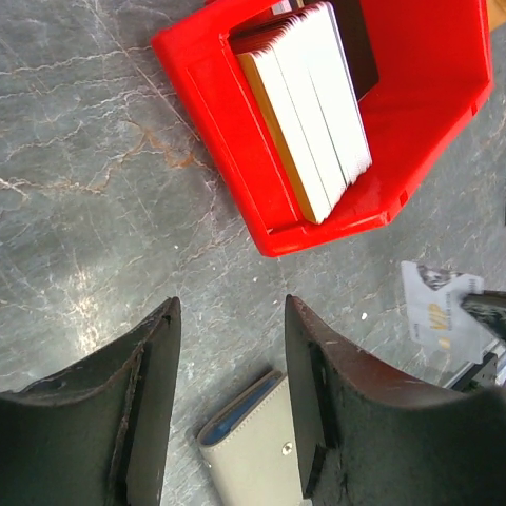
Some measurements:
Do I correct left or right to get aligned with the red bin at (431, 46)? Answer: Going by the photo, right.
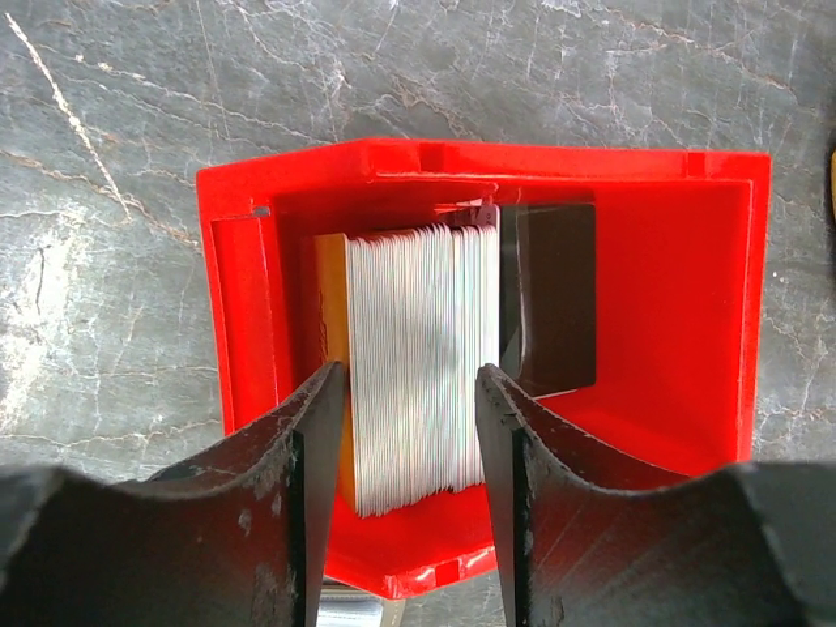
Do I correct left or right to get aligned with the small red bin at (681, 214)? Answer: Going by the photo, right.
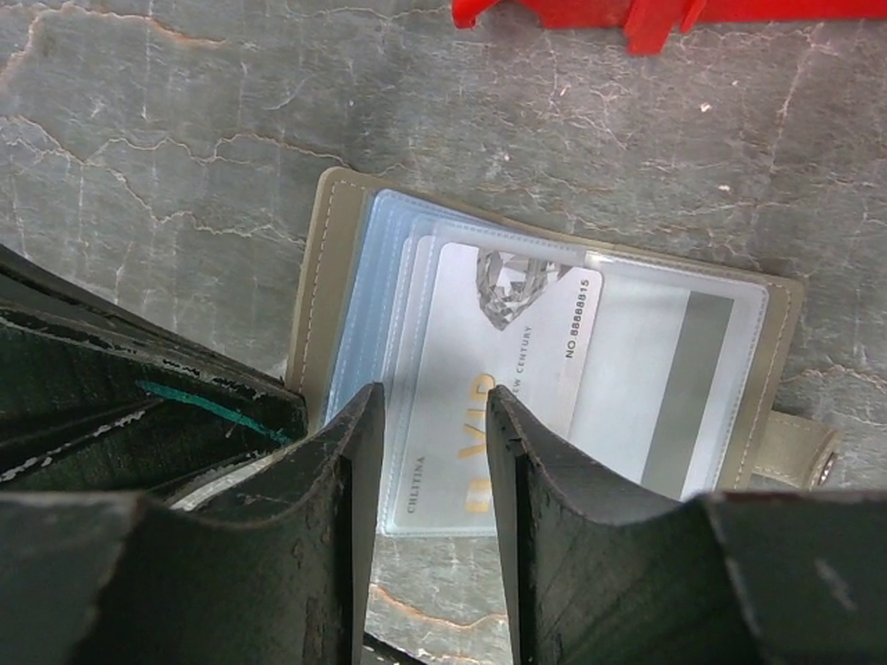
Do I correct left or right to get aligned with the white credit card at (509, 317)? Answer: Going by the photo, right.
